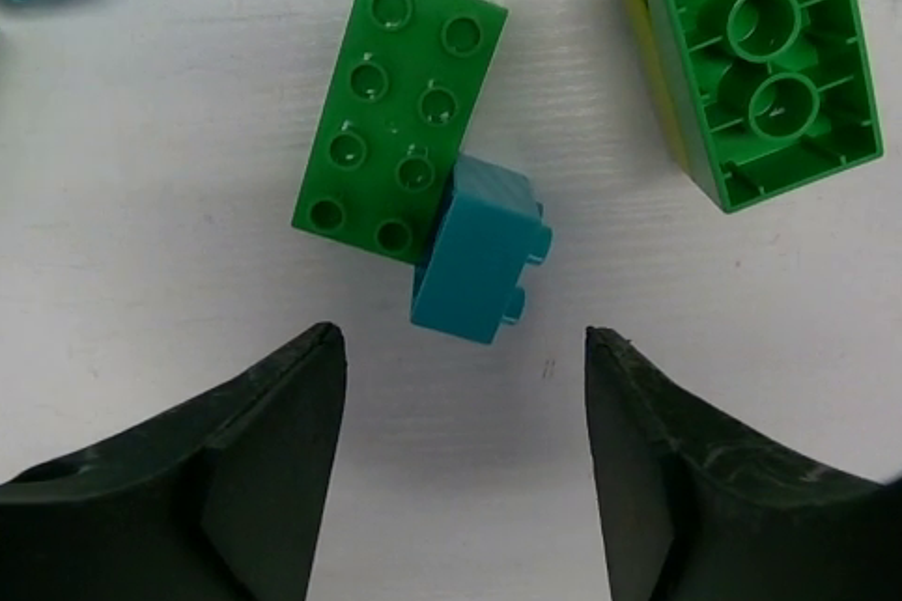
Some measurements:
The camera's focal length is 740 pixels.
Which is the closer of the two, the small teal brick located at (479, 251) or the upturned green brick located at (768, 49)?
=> upturned green brick
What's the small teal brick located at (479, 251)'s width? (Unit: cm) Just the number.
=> 2.0
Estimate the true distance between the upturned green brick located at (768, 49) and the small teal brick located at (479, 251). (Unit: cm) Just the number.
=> 6.7
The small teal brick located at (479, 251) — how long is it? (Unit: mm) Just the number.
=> 40
